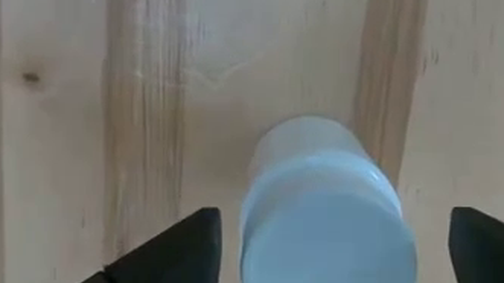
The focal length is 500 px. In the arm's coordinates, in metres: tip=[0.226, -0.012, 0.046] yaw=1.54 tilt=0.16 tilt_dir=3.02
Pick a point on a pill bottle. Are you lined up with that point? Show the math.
Pill bottle: at (325, 250)
Where the gripper would land: (346, 235)
Gap right in the image ≈ -0.005 m
Gap up in the image ≈ 0.002 m
Image right, in the arm's axes = (cos(yaw), sin(yaw)) = (cos(1.54), sin(1.54)) = (0.031, 1.000)
Image up, in the arm's axes = (-sin(yaw), cos(yaw)) = (-1.000, 0.031)
Move = gap right × image right + gap up × image up = -0.005 × (0.031, 1.000) + 0.002 × (-1.000, 0.031) = (-0.002, -0.005) m
Goal = tip + move = (0.226, -0.012) + (-0.002, -0.005) = (0.224, -0.017) m
Distance to move = √((-0.002)² + (-0.005)²) = 0.005 m
Lined up (within 0.02 m)? 0.005 < 0.02, so yes
